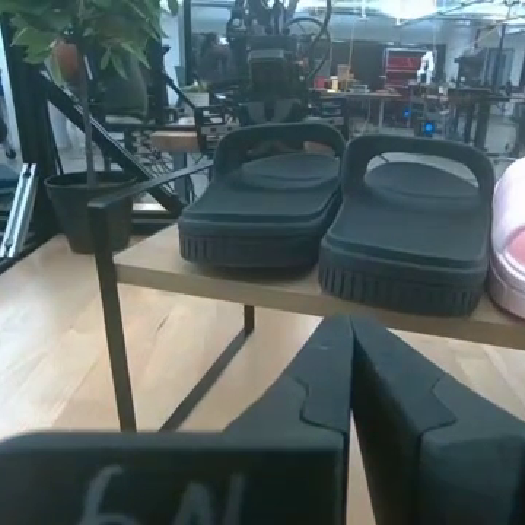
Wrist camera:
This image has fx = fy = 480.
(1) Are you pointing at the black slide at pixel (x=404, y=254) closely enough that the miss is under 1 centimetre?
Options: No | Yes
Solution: No
